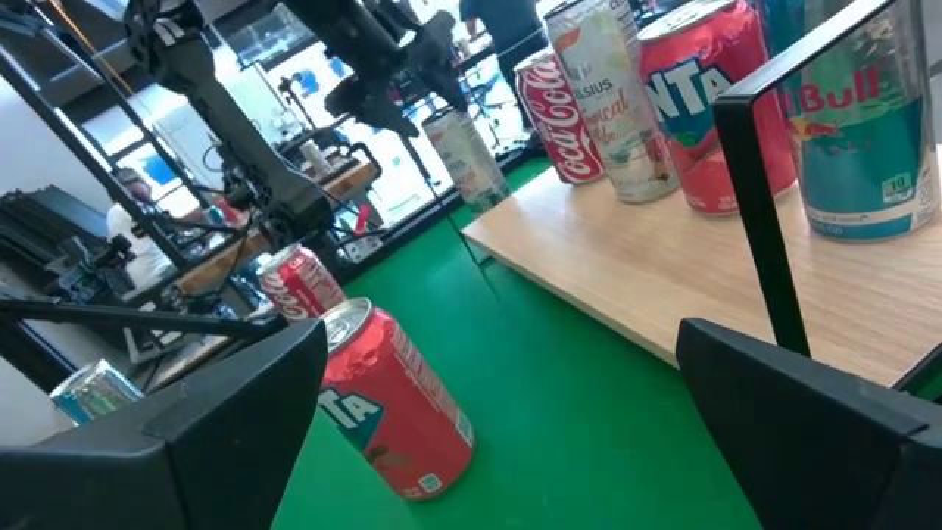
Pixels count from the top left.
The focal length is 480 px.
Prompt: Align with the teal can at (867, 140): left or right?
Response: It's right for the teal can at (867, 140).

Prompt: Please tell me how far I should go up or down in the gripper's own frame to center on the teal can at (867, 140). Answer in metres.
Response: It's 0.035 m up.

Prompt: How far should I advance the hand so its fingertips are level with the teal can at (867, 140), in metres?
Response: 0.111 m along the approach axis.

